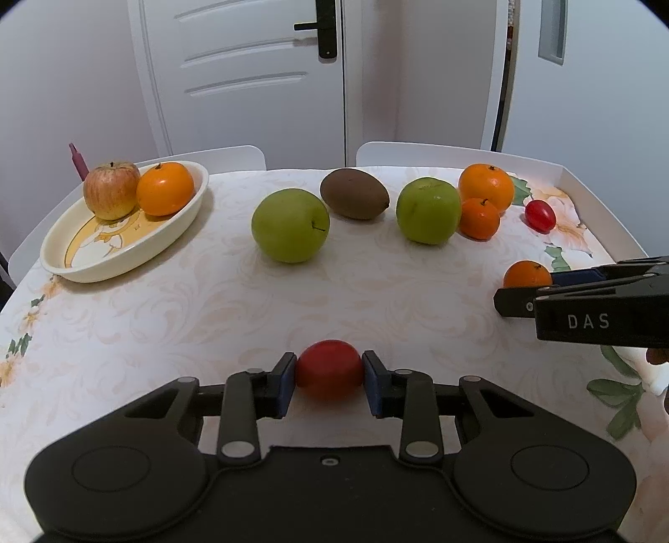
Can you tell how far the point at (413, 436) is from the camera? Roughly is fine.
About 7 cm.
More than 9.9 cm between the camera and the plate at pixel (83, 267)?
Yep.
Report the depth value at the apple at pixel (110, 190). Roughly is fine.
The camera is 25 cm from the apple at pixel (110, 190).
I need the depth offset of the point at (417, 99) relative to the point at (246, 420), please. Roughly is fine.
by 62 cm
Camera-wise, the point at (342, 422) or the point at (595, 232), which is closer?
Looks like the point at (342, 422).
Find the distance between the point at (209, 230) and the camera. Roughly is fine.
Around 27 cm.
